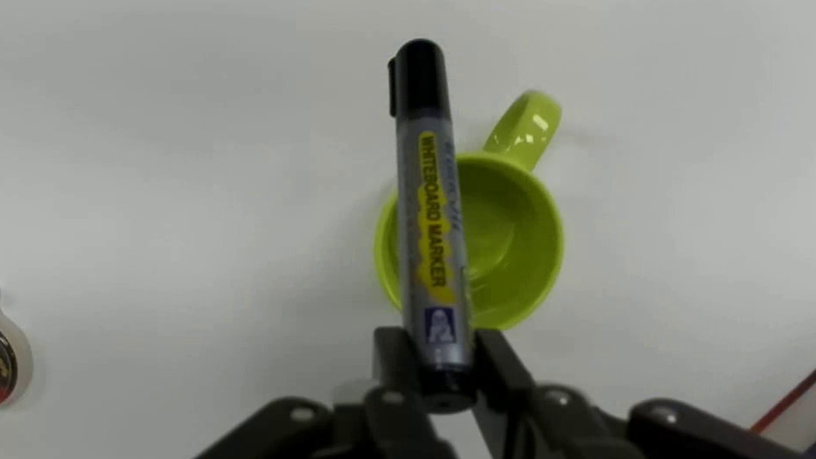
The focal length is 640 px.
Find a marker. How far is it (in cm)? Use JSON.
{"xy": [430, 214], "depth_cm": 18.2}
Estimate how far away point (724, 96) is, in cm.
35.3
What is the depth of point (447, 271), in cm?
17.2
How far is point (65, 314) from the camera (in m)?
0.424
